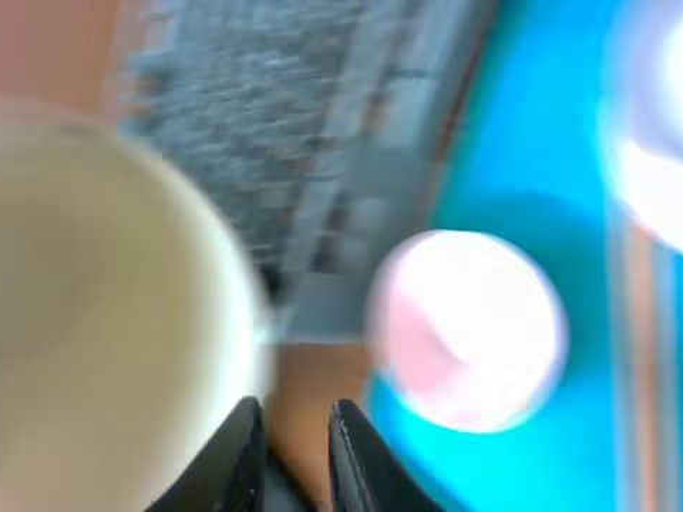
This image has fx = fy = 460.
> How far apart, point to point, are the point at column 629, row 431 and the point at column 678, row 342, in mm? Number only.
54
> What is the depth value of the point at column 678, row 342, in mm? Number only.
252
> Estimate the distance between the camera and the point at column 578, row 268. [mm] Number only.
288
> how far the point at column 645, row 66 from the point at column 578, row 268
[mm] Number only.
112
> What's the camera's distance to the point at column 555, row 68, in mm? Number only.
303
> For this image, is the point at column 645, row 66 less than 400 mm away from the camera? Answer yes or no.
yes
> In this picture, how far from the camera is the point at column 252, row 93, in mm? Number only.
524
